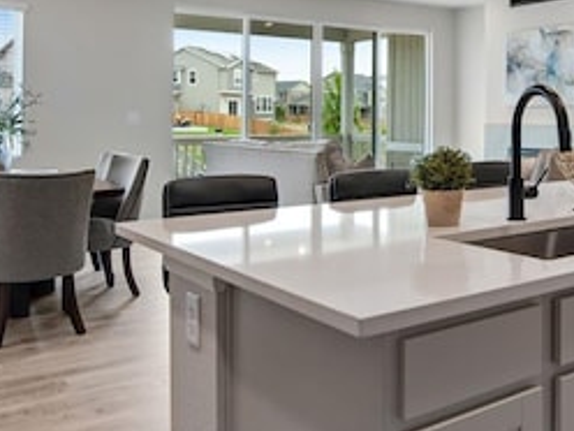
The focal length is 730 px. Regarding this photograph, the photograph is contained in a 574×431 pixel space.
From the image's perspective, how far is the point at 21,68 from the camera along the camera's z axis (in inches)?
284

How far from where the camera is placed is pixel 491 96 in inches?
327

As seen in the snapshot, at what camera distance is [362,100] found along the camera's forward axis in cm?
911

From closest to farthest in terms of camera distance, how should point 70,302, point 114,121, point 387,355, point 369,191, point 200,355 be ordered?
1. point 387,355
2. point 200,355
3. point 369,191
4. point 70,302
5. point 114,121

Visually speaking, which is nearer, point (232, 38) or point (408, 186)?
point (408, 186)

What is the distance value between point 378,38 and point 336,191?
22.2ft

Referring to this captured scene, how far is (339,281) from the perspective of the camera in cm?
134

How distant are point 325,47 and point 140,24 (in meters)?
2.16

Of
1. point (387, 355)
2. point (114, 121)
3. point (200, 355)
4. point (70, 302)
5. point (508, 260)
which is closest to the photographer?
point (387, 355)

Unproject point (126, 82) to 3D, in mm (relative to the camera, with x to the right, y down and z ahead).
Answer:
(-1503, -1318, 7624)

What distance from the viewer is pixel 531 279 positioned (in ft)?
4.21

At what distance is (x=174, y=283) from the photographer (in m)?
1.90

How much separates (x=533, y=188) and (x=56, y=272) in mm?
2702

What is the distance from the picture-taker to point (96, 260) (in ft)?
18.9

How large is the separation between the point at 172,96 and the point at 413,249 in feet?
21.4

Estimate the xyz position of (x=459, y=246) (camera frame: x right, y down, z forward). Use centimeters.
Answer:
(39, 7, 165)

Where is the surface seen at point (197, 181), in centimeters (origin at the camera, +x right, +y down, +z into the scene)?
(-27, -12, 255)

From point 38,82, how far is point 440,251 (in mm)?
6320

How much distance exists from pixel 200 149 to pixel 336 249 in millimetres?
6453

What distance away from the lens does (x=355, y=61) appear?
902cm

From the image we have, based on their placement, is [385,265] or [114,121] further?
[114,121]

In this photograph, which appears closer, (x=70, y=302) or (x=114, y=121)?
(x=70, y=302)

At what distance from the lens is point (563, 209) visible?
212 centimetres
